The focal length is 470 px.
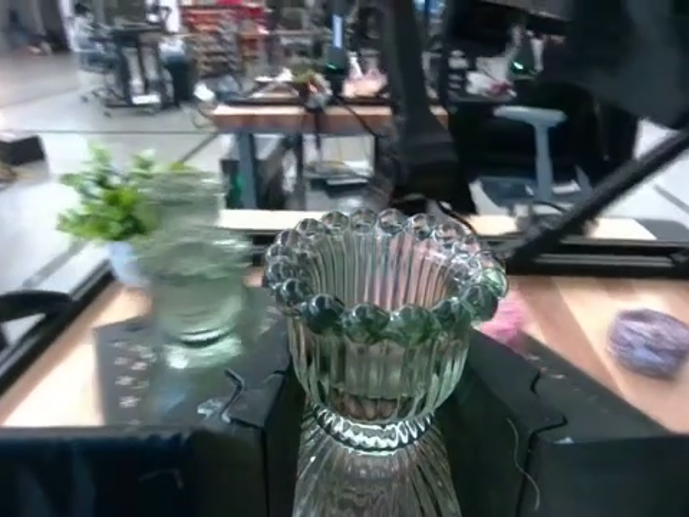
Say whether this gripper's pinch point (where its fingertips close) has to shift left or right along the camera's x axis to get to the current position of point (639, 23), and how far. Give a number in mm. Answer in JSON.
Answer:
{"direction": "right", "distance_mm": 116}

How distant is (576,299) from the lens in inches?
20.70

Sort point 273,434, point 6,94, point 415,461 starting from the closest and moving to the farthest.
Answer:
1. point 273,434
2. point 415,461
3. point 6,94

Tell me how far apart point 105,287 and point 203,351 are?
0.442 metres

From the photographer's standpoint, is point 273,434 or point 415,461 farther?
point 415,461

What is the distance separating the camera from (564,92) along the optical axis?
5.162 feet

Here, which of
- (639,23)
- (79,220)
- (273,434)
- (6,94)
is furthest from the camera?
(6,94)

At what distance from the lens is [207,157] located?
3.660m

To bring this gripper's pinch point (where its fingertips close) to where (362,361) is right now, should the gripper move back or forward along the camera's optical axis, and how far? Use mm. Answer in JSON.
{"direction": "back", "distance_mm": 38}

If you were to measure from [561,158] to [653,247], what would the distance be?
1.211 metres

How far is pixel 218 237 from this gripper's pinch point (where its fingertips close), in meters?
0.074

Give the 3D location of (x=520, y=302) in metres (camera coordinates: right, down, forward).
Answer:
(0.193, 0.049, 0.520)

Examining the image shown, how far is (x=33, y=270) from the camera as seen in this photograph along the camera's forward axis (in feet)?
7.588

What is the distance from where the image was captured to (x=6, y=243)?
2575 millimetres

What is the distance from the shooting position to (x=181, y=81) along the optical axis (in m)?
5.221

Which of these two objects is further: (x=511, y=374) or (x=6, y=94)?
(x=6, y=94)

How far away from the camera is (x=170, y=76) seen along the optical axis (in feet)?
16.903

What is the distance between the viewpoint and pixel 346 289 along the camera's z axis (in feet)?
0.318

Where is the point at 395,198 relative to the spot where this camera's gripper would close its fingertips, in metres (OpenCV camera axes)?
(0.054, -0.090, 0.443)

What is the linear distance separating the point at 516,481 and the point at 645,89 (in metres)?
0.190

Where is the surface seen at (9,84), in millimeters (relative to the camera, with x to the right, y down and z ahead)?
(-3714, -1930, 4962)

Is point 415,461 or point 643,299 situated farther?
point 643,299

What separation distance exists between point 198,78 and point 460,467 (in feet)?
19.047

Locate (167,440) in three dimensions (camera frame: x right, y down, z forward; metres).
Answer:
(-0.014, 0.015, 0.036)

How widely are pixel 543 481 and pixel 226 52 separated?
591.2 cm

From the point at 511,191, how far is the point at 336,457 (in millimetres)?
1842

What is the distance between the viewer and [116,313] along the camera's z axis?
0.501m
